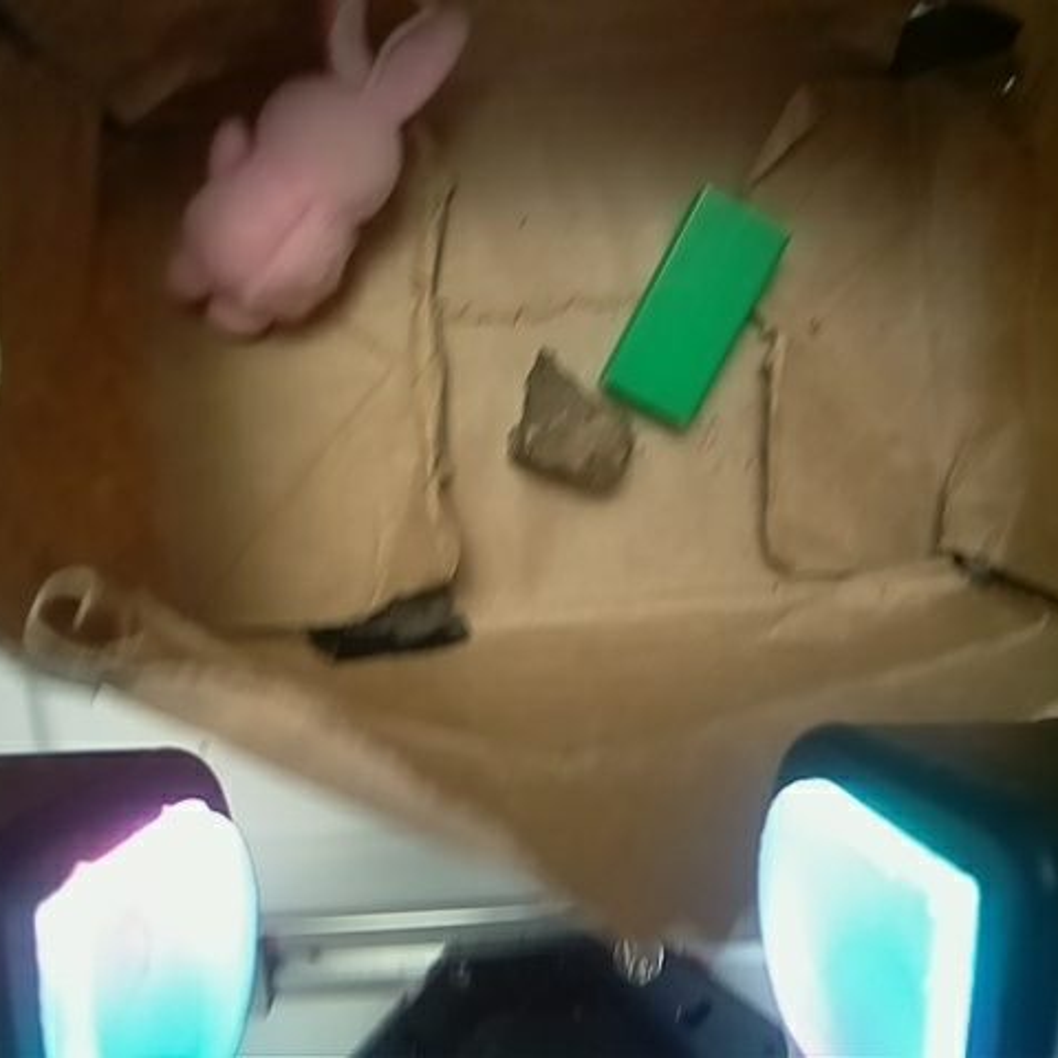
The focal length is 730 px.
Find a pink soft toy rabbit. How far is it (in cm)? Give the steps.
Pixel: (300, 177)
Endpoints: (243, 119), (389, 195)
Apparent size = sqrt((389 - 243)^2 + (195 - 119)^2) = 165 px
True size: about 4.3 cm
Distance from the camera = focal length * true size / apparent size = 730 * 4.3 / 165 = 19.0 cm
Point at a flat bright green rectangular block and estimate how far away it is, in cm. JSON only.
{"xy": [695, 303], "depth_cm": 20.6}
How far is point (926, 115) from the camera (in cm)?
20.3
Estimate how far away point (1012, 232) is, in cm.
19.7
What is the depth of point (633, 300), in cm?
22.1
